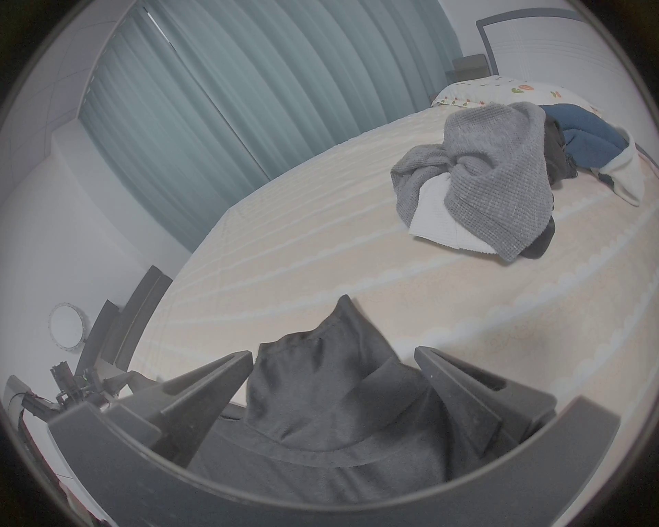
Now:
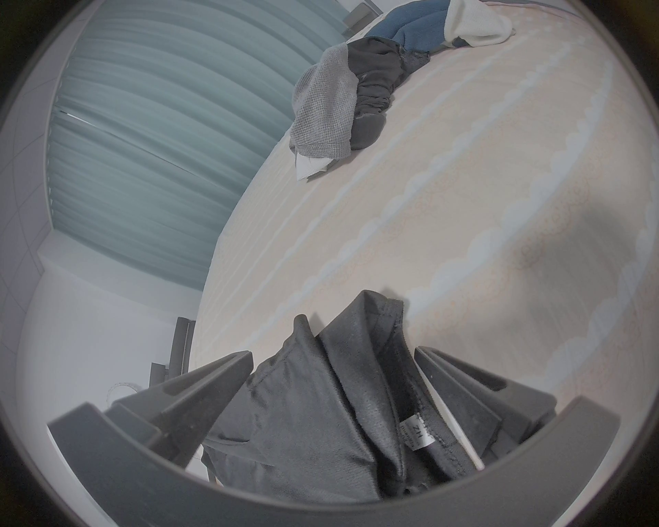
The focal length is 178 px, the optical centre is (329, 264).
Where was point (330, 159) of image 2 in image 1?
[493, 251]
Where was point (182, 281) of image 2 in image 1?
[173, 232]
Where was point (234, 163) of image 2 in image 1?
[281, 144]
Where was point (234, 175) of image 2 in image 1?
[276, 157]
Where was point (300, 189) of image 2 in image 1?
[399, 243]
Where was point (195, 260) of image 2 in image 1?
[195, 218]
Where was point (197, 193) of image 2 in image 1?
[229, 155]
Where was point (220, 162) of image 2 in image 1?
[268, 135]
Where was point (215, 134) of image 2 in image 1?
[277, 106]
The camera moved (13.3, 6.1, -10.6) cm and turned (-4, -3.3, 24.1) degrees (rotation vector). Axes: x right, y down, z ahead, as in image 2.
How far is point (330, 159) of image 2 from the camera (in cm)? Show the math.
In image 1: (493, 251)
Lens distortion: too large to triangulate
Depth ≈ 21.8 cm
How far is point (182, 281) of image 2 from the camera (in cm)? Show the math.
In image 1: (173, 232)
Lens distortion: too large to triangulate
Depth ≈ 204.7 cm
